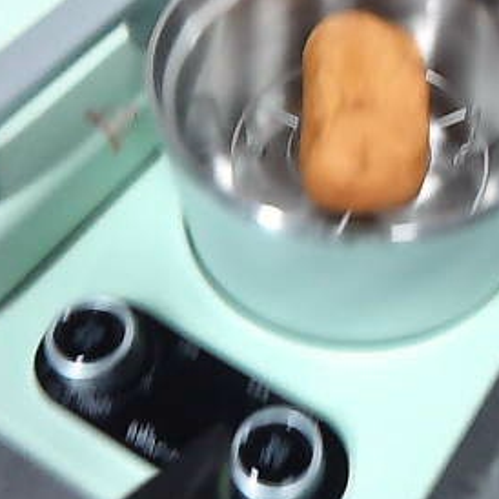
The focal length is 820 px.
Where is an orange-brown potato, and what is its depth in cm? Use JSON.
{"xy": [365, 150], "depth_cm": 28.9}
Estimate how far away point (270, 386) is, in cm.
32.1
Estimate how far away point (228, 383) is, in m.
0.32
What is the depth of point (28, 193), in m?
0.33
